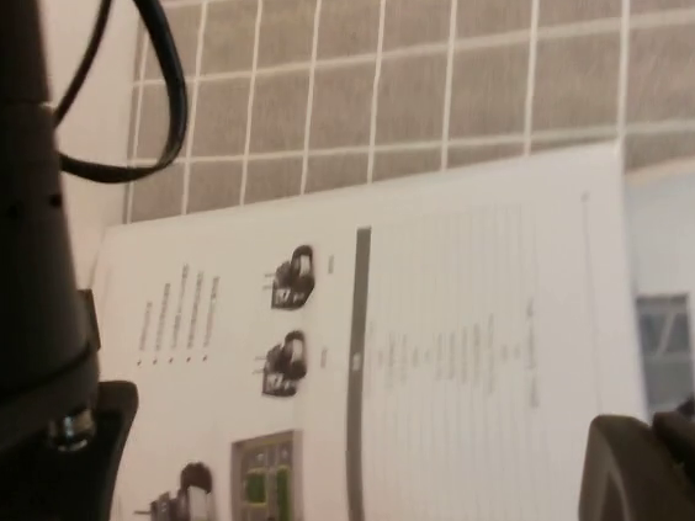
Operator: Could you estimate how far the surface at (568, 33) is from the camera? Use millimeters. Reply in plain English.
Robot: 352 millimetres or so.
Operator: Tell me the distance from the camera to the surface at (627, 467). Use millimeters. Reply in plain English.
Robot: Approximately 92 millimetres.
Operator: What is the distance between the camera and the surface at (373, 469)? Use millimeters. Reply in plain English.
Robot: Close to 321 millimetres.
Operator: Depth to the surface at (159, 456), please. Use millimeters. Reply in plain English.
Robot: The surface at (159, 456) sits about 387 millimetres away.
Operator: Work out how far the surface at (40, 431) is from the camera's viewpoint. Use millimeters. Reply in plain English.
Robot: I'd estimate 148 millimetres.
Operator: What's the distance from my viewpoint to the surface at (334, 229)? Use millimeters. Reply in plain English.
Robot: The surface at (334, 229) sits about 379 millimetres away.
Operator: Give me the depth of the surface at (397, 4). Use millimeters. Reply in plain English.
Robot: I'd estimate 404 millimetres.
